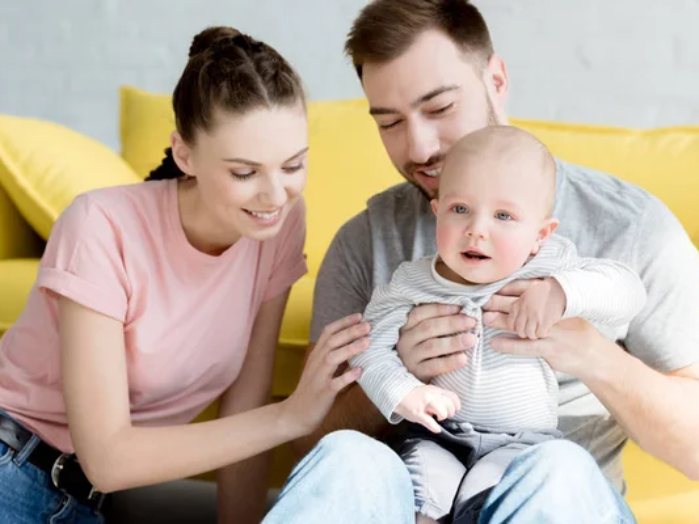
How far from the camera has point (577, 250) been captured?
1566 mm

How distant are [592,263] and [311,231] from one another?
1.24 meters

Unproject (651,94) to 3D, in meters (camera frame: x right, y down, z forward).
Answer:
(1.07, -0.59, 3.39)

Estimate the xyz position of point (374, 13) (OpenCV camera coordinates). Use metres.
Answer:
(0.04, -0.44, 1.69)

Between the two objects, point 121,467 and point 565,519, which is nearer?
point 565,519

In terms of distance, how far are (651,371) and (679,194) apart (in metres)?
1.01

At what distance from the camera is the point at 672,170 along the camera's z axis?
7.73 ft

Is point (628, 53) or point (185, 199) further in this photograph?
point (628, 53)

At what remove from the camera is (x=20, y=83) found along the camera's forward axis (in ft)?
12.6

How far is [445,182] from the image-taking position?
1407 millimetres

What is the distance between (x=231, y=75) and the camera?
1530 millimetres

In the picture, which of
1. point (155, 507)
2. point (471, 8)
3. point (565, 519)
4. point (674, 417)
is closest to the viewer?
point (565, 519)

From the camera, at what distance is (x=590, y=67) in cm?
341

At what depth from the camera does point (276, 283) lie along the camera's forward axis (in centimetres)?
179

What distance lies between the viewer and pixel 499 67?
175 cm

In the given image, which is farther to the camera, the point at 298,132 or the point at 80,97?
the point at 80,97

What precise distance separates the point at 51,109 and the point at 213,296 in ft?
8.09

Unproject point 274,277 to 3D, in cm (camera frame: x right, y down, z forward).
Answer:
(-14, 3, 180)

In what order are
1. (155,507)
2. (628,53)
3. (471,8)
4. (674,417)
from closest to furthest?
(674,417) → (471,8) → (155,507) → (628,53)

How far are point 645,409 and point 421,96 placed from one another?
63 cm

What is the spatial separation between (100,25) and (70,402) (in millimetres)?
2577

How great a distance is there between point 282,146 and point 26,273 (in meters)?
1.02

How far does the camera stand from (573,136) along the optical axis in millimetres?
2511
